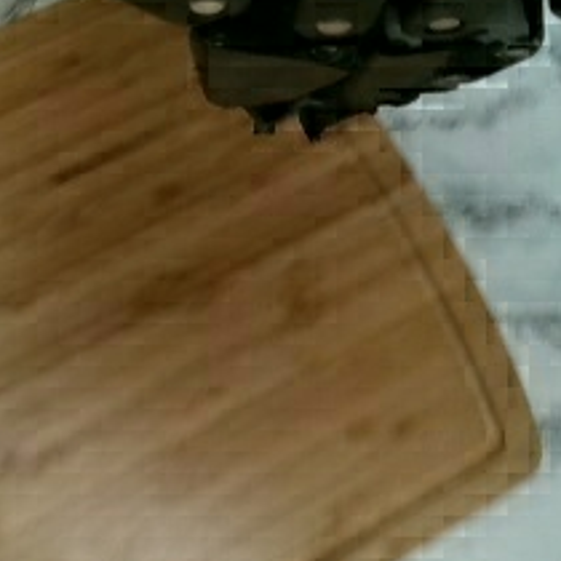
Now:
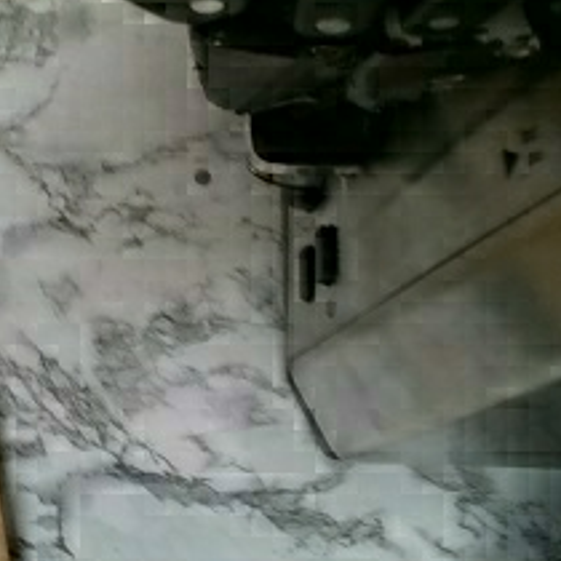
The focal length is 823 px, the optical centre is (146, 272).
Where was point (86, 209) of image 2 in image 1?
out of view
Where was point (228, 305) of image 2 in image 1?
out of view
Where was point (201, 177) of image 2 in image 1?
out of view
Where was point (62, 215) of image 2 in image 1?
out of view
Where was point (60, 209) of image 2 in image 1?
out of view
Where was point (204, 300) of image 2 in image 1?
out of view
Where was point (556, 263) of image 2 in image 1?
out of view
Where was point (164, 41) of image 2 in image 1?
out of view
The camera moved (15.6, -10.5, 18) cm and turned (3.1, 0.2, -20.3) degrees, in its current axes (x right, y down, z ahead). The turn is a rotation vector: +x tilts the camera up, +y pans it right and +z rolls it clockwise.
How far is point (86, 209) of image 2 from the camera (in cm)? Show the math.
Same point in image 1: out of view, so can't triangulate
Depth ~ 27.5 cm
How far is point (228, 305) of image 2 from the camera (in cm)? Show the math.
Same point in image 1: out of view, so can't triangulate
Depth ~ 27.1 cm
